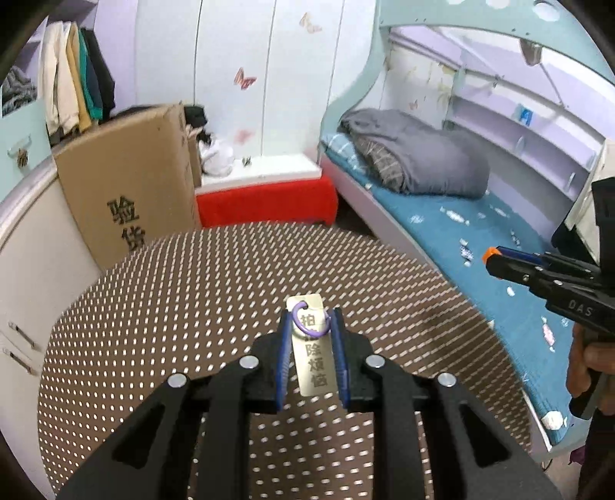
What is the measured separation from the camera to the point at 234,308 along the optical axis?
22.5cm

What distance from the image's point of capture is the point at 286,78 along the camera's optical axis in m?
1.07

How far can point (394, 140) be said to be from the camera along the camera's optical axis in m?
1.02

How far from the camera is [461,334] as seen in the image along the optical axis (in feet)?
0.71

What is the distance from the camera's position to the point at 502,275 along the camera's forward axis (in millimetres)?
144

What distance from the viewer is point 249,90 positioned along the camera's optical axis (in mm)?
1054

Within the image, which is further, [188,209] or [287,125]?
[287,125]

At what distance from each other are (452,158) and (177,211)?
1.31 metres

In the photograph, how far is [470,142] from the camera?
110.8cm

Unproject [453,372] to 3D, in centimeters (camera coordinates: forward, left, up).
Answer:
(18.5, -14.5, -11.7)

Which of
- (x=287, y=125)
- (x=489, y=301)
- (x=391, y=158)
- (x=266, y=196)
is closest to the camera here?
(x=489, y=301)

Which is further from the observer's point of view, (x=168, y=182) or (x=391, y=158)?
(x=391, y=158)

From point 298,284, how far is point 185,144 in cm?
83.1

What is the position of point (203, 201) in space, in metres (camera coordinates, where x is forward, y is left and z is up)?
(1.042, 0.510, 0.267)

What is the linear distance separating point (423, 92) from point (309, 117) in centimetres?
96.4

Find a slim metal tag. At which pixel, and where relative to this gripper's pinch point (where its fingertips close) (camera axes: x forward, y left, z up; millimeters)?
[312, 353], offset (-25, -2, -11)

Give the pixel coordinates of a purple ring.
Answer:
[307,317]

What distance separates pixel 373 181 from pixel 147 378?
1.17 m

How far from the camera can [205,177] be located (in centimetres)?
109.7

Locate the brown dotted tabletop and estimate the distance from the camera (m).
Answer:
(173, 308), 0.214 m
